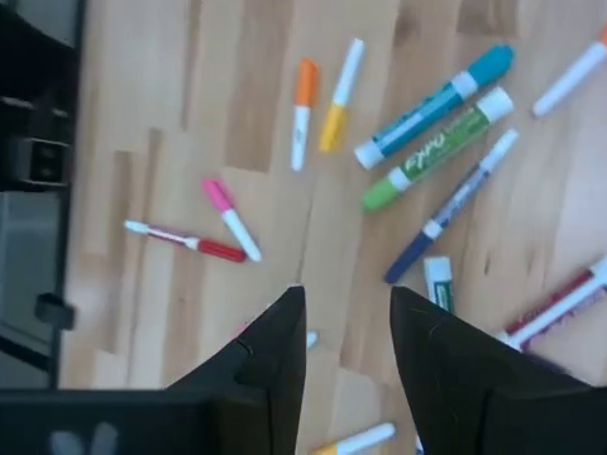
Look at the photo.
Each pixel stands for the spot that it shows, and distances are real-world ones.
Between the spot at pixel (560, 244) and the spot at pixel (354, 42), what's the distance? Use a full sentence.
Between the spot at pixel (560, 244) and the spot at pixel (354, 42), the distance is 20.3 cm.
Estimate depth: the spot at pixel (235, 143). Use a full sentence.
The depth of the spot at pixel (235, 143) is 35.7 cm.
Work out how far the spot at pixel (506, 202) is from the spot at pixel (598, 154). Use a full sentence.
A straight line from the spot at pixel (506, 202) to the spot at pixel (598, 154) would be 6.1 cm long.
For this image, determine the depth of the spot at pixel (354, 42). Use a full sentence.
From the viewpoint of this photo, the spot at pixel (354, 42) is 30.6 cm away.
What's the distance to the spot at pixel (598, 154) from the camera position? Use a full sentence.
The estimated depth of the spot at pixel (598, 154) from the camera is 25.6 cm.
